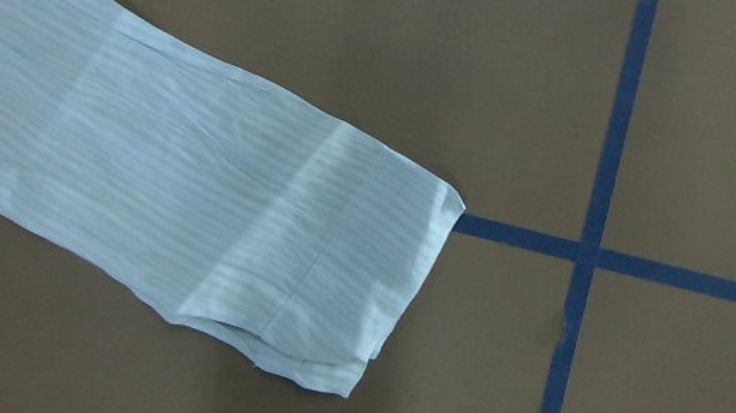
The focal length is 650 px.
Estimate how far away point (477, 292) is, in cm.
32.1
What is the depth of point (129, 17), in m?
0.33
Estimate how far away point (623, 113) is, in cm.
32.5
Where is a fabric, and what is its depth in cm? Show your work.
Pixel: (271, 228)
Endpoints: (86, 258), (214, 58)
Apparent span = √((214 - 86)² + (258 - 58)²) = 237 px
Physical span ≈ 11.7 cm
Distance from the camera = focal length × physical span / apparent span = 650 × 11.7 / 237 = 32.1 cm
